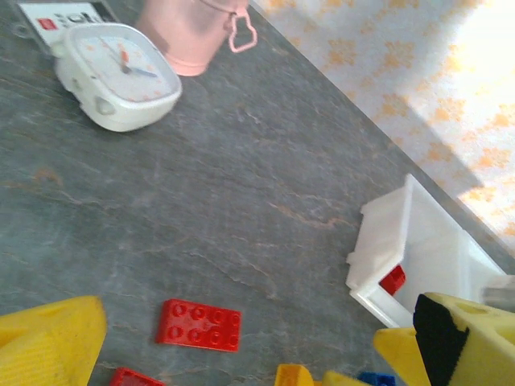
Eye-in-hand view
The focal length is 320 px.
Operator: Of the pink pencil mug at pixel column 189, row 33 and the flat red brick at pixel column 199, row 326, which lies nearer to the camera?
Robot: the flat red brick
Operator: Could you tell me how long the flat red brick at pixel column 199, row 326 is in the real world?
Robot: 6.6 centimetres
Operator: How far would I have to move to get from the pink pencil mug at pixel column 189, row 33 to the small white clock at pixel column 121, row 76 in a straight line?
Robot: 8.9 centimetres
